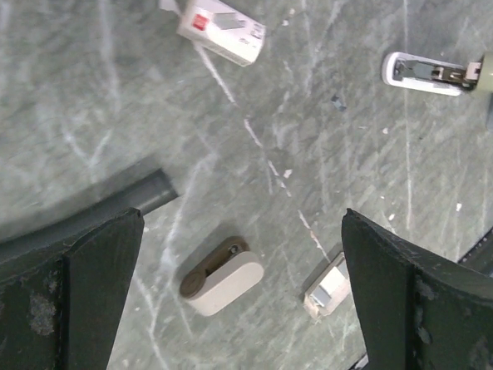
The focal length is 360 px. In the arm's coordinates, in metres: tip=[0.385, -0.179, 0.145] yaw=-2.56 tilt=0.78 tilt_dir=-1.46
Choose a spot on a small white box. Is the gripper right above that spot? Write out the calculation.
Small white box: at (214, 25)
Going straight down, the gripper lands at: (173, 161)
Offset right in the image ~ 0.025 m
Offset up in the image ~ 0.095 m
Image right, in the arm's axes = (cos(yaw), sin(yaw)) = (cos(-2.56), sin(-2.56)) = (-0.836, -0.549)
Image up, in the arm's axes = (-sin(yaw), cos(yaw)) = (0.549, -0.836)
Move = offset right * image right + offset up * image up = 0.025 * (-0.836, -0.549) + 0.095 * (0.549, -0.836) = (0.031, -0.093) m
Goal = tip + move = (0.385, -0.179) + (0.031, -0.093) = (0.416, -0.272) m
Length of the move = sqrt(0.031**2 + (-0.093)**2) = 0.098 m
Lined up (within 0.02 m)? 0.098 >= 0.02, so no
